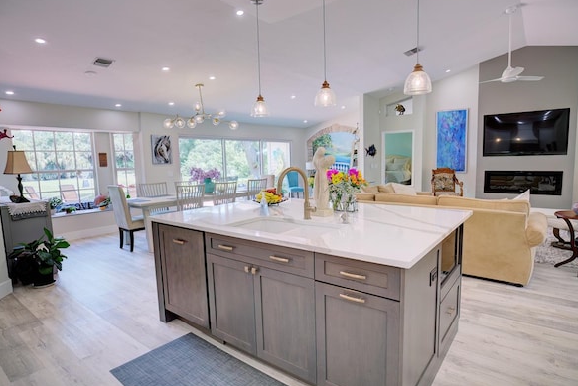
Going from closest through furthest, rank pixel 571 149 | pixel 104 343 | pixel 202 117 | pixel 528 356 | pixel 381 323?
pixel 381 323 < pixel 528 356 < pixel 104 343 < pixel 202 117 < pixel 571 149

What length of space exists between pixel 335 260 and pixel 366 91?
6196mm

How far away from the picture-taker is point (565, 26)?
15.9 ft

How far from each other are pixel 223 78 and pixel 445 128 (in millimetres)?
5483

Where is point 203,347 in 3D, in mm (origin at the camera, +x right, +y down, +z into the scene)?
(-628, 1139, 2303)

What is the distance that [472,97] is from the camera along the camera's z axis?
7137mm

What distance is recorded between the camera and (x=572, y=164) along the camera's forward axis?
612 centimetres

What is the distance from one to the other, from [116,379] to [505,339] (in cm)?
270

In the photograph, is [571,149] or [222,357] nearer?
[222,357]

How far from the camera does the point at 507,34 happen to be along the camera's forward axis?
5.33 m

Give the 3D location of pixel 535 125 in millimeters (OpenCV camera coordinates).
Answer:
(5292, -1445, 6515)

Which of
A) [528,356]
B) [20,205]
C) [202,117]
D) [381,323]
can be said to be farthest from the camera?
[202,117]

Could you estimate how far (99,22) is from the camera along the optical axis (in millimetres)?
2907

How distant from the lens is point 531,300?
284 centimetres

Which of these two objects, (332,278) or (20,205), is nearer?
(332,278)

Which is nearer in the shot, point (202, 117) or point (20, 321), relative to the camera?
point (20, 321)

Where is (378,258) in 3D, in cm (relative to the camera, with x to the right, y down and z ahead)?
(40, 29, 136)

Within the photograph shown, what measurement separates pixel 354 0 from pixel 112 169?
5542mm

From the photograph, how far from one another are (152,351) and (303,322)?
50.6 inches

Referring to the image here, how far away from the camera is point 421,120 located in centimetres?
747

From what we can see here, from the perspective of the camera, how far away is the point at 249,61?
4.35 meters

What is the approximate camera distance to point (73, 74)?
4.11 m

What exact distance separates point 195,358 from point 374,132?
669cm
